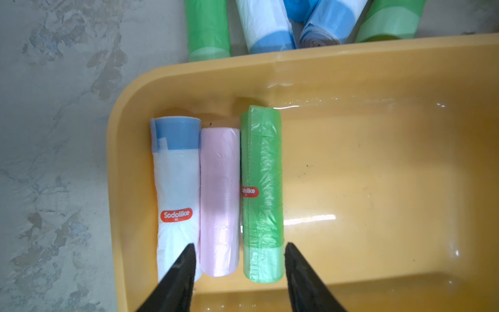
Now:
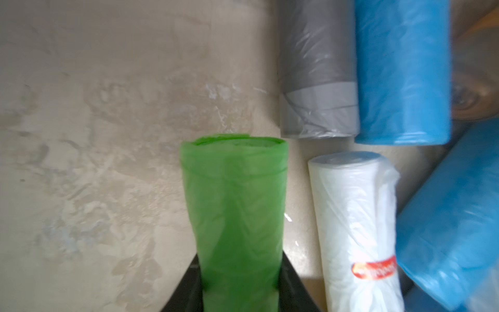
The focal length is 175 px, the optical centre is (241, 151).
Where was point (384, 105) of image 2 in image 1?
out of view
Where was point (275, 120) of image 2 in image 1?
out of view
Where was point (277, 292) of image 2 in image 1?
moved
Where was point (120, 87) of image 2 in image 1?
out of view
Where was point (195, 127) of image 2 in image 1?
out of view
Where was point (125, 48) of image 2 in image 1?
out of view
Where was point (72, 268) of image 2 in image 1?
[54, 70]
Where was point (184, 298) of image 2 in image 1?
on the gripper
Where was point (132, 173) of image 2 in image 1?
out of view
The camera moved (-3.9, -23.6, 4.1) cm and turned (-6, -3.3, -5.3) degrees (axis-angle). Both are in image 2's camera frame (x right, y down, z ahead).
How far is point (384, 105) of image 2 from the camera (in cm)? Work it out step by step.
In image 1: out of view, so can't triangulate
Depth ~ 10.1 cm
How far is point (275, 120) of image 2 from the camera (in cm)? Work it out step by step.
In image 1: out of view, so can't triangulate
Depth ~ 13.8 cm
